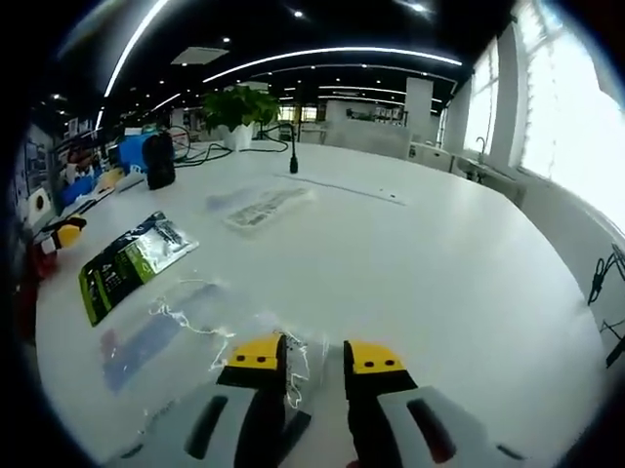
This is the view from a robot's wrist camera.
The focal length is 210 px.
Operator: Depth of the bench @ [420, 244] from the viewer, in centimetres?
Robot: approx. 23.7 cm
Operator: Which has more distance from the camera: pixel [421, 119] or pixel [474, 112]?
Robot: pixel [421, 119]
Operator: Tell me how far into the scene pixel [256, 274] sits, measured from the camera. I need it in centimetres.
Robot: approx. 17.8 cm
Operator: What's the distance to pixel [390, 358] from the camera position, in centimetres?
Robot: approx. 7.8 cm
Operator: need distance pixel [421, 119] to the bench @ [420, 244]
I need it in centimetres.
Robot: approx. 529.6 cm
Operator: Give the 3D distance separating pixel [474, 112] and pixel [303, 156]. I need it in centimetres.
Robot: approx. 373.3 cm
